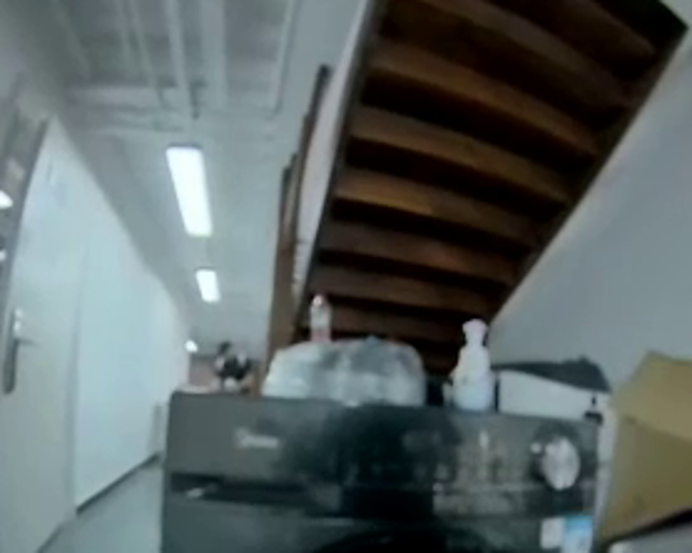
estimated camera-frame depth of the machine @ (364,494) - 1ft
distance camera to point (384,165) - 6ft
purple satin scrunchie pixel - no purple satin scrunchie visible
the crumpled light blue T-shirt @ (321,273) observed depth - can't see any crumpled light blue T-shirt
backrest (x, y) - not in frame
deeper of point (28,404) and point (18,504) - point (28,404)
